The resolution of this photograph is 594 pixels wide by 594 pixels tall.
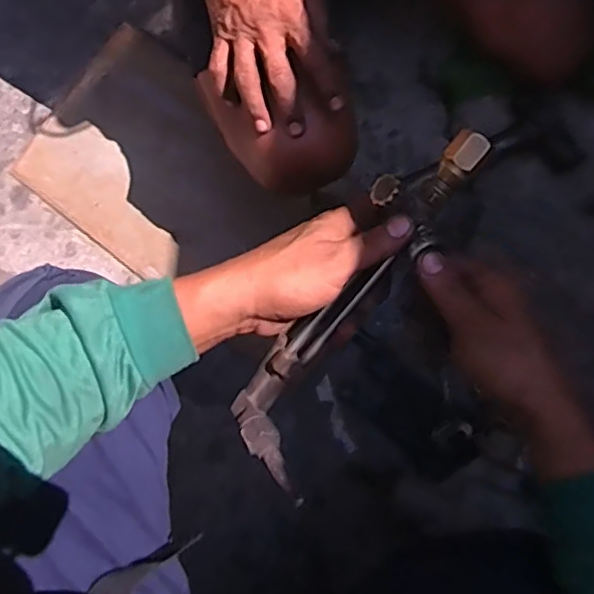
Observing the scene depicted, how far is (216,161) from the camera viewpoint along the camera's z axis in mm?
829

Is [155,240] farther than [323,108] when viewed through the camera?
Yes

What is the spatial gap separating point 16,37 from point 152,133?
28.0 cm

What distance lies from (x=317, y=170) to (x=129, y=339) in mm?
301

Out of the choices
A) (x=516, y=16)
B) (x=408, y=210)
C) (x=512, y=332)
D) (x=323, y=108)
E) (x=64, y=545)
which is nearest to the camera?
(x=512, y=332)

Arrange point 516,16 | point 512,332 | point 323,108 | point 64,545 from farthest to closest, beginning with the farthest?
point 516,16 → point 323,108 → point 64,545 → point 512,332

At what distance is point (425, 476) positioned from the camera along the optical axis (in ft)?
2.467

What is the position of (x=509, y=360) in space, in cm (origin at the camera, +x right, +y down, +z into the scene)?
(12.4, 3.7, 36.8)

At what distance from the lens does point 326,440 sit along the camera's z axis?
78.6 centimetres

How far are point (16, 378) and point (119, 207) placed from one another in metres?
0.510

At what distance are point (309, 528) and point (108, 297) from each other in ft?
1.540

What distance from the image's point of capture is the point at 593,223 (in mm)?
835

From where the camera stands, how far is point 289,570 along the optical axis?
0.741 m

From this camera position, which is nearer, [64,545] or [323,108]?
[64,545]

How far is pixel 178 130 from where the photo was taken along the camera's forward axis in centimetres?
85.3

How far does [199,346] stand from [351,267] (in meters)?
0.114

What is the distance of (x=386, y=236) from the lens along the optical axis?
40.5 cm

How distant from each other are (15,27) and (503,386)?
2.960 ft

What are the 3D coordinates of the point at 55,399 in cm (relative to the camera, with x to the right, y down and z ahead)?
(-14.9, 6.3, 38.9)

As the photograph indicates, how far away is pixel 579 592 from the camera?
368mm

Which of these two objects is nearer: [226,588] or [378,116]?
[226,588]

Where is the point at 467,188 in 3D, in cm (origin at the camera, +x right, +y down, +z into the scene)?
(23.7, -15.1, 87.5)

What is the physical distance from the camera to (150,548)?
19.97 inches
